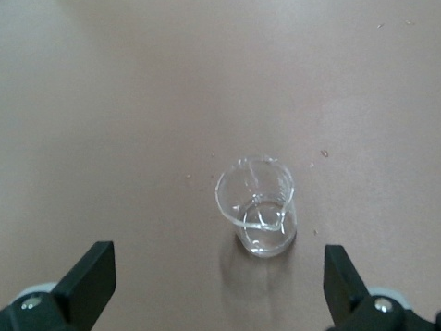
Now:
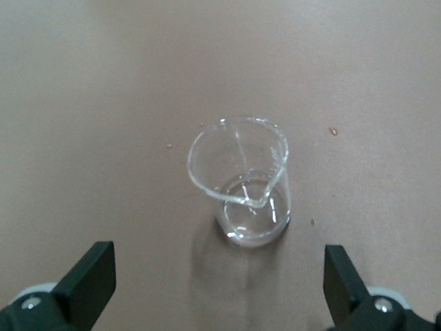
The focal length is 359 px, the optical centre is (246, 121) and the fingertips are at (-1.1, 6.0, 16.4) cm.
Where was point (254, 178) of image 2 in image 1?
[264, 199]
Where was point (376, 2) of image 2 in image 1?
[351, 31]
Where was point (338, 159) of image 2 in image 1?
[331, 177]
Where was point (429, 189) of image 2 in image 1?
[405, 197]
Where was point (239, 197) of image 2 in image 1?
[257, 223]
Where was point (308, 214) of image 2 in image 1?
[310, 226]
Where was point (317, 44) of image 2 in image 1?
[304, 75]
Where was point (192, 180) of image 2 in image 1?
[221, 212]
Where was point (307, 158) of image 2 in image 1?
[305, 179]
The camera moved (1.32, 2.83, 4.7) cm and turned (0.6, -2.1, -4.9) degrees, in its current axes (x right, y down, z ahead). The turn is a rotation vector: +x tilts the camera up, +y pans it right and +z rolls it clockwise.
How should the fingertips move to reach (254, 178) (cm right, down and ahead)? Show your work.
In image 1: (264, 199)
Lens distortion: small
Corrected for the turn = (264, 199) rotated by (-0.6, 2.1, 4.9) degrees = (270, 205)
Parallax in y = 205 − 178 = 27 px
Pixels from centre = 205 − 121 = 84 px
Depth = (focal length × move down − pixels from centre × move ahead) ÷ parallax = (359 × 2.83 − 84 × 4.7) ÷ 27 = (1015.97 − 394.8) ÷ 27 = 621.17 ÷ 27 = 23.0 cm
Right of the camera = (x − centre x) × depth ÷ focal length = (254 − 246) × 23.0 ÷ 359 = 0.5 cm
Down from the camera = (y − centre y) × depth ÷ focal length = (178 − 121) × 23.0 ÷ 359 = 3.7 cm
From the fingertips = (right, down, depth) − fingertips = (0.5, 3.7, 23.0) − (-1.1, 6.0, 16.4) = (1.6, -2.3, 6.6) cm
Would the fingertips close on that exact spot? no
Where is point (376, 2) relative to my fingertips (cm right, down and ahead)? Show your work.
In image 1: (351, 31)
Lens distortion: small
Corrected for the turn = (351, 31) rotated by (-0.6, 2.1, 4.9) degrees = (372, 44)
Parallax in y = 44 − 2 = 42 px
Pixels from centre = 44 − 121 = -77 px
Depth = (focal length × move down − pixels from centre × move ahead) ÷ parallax = (359 × 2.83 − (-77) × 4.7) ÷ 42 = (1015.97 − (-361.9)) ÷ 42 = 1377.87 ÷ 42 = 32.8 cm
Right of the camera = (x − centre x) × depth ÷ focal length = (376 − 246) × 32.8 ÷ 359 = 11.9 cm
Down from the camera = (y − centre y) × depth ÷ focal length = (2 − 121) × 32.8 ÷ 359 = -10.9 cm
From the fingertips = (right, down, depth) − fingertips = (11.9, -10.9, 32.8) − (-1.1, 6.0, 16.4) = (13.0, -16.9, 16.4) cm
Would the fingertips close on that exact spot? no
